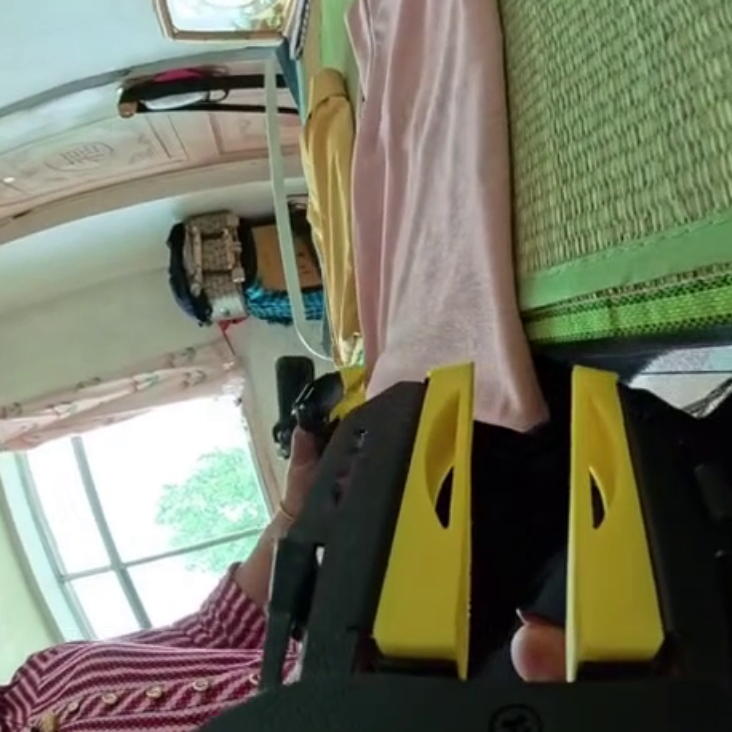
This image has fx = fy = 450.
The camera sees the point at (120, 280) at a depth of 3.60 m.
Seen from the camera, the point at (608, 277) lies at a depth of 0.19 m.
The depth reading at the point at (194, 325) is 3.71 m.
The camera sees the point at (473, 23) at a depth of 0.26 m.
